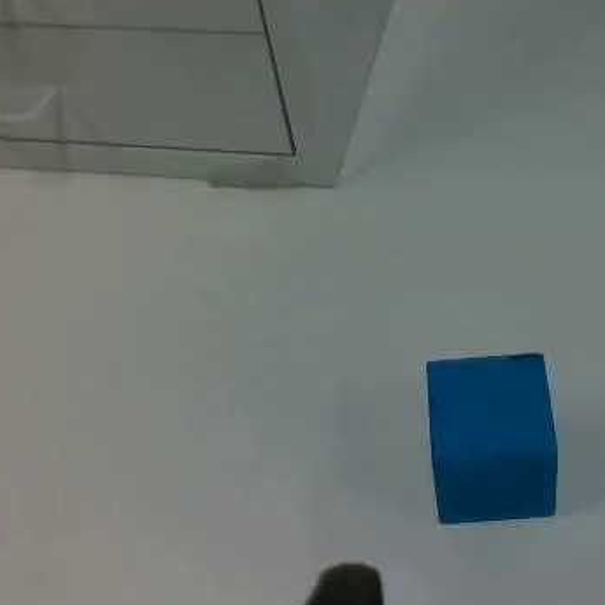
### How long is the blue cube-shaped block in actual size (millimeters)? No need to be exact.
67 mm

### Does a 20 mm opening suffice to grasp the blue cube-shaped block across its width? (Y/N)
N

### Estimate the camera's range to the blue cube-shaped block. (Unit: millimeters) No need to be exact.
422 mm

